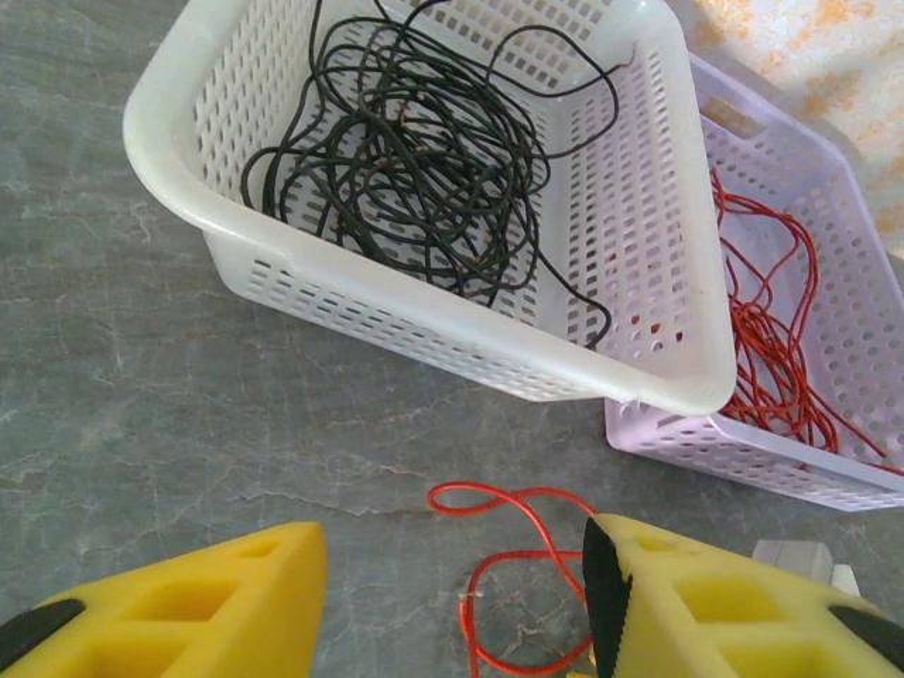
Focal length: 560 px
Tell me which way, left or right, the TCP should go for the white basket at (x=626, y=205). Right
